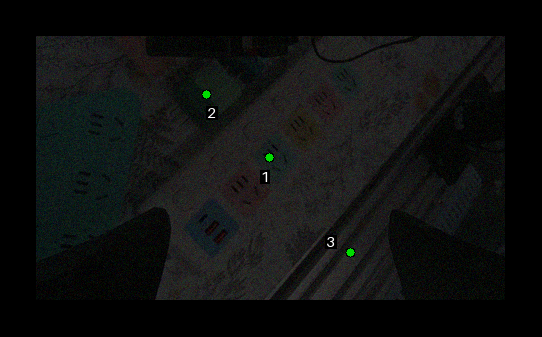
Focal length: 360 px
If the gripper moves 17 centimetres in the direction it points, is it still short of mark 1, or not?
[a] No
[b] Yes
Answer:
[a] No
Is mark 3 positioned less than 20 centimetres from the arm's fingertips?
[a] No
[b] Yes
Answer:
[a] No
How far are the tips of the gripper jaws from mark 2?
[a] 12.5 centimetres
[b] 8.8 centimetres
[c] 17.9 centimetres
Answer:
[c] 17.9 centimetres
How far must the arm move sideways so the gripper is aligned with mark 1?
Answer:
0.7 centimetres to the left
